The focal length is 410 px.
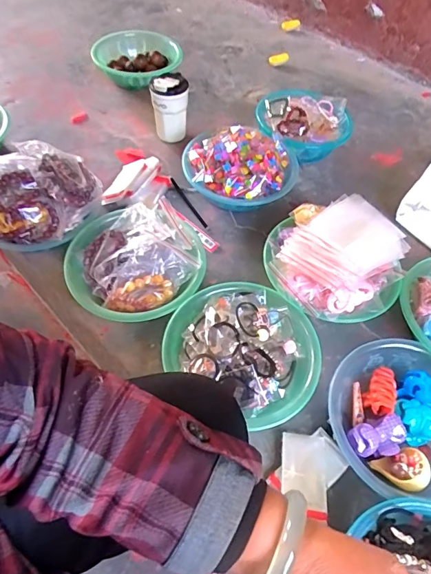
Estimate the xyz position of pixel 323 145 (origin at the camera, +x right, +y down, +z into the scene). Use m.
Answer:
(0.244, -0.319, 0.934)

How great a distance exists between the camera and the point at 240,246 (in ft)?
2.743

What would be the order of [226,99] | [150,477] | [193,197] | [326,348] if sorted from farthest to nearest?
[226,99], [193,197], [326,348], [150,477]

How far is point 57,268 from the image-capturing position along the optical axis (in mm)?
796

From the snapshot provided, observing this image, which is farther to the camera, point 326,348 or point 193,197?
point 193,197

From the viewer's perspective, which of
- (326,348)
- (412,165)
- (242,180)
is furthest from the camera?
(412,165)

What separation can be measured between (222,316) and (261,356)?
3.44 inches

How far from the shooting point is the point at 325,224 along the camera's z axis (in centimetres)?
71.5

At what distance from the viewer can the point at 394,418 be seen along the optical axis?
2.028ft

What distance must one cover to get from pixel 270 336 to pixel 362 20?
1.110 m

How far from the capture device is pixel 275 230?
763mm

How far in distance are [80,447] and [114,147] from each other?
86.4 cm

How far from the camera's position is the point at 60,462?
28.9 cm

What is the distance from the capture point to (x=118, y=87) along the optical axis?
1092 millimetres

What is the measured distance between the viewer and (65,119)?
1039 mm

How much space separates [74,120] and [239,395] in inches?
32.75

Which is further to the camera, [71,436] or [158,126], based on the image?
[158,126]

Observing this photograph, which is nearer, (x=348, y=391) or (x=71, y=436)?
(x=71, y=436)

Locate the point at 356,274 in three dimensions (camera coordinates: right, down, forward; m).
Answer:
(0.214, -0.019, 0.628)

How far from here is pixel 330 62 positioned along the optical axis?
4.031 feet

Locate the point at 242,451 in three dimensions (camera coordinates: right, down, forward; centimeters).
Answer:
(2.0, 12.1, 30.7)

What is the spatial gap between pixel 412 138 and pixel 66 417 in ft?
3.564

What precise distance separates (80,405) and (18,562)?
16.4 centimetres
